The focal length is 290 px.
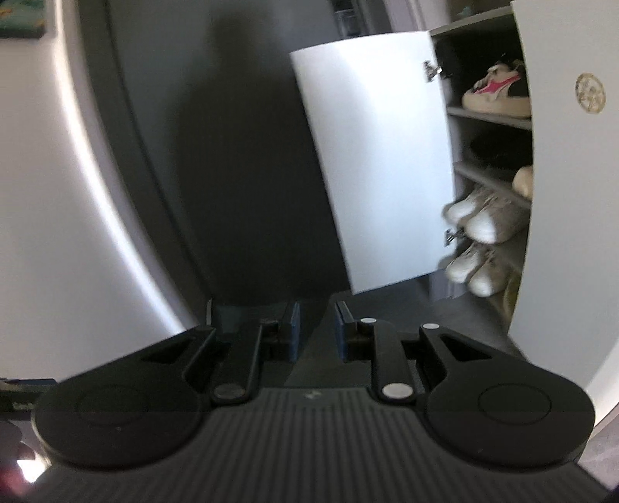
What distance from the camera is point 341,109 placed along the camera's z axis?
677mm

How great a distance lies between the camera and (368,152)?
73.1cm

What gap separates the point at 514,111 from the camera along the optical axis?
1.297ft

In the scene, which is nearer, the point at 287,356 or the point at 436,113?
the point at 287,356

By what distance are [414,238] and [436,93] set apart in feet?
1.44

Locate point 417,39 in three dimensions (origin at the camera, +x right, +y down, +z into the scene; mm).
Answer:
(263, -540, 564)

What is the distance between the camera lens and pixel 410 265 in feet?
2.94

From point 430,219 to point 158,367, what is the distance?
859 millimetres

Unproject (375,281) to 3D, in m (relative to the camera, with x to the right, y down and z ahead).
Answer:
(0.195, 0.110, 0.928)

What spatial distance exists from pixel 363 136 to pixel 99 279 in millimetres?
898

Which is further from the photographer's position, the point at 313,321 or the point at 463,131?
the point at 313,321

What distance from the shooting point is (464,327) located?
893mm

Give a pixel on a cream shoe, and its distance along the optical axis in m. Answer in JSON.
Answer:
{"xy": [523, 178], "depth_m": 0.447}

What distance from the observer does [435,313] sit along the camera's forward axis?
3.252 ft

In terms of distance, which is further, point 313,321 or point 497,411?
point 313,321

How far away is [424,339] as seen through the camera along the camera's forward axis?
83 mm

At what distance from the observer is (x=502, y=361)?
2.42 inches

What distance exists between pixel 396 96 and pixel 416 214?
348 millimetres

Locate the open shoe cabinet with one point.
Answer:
(488, 116)
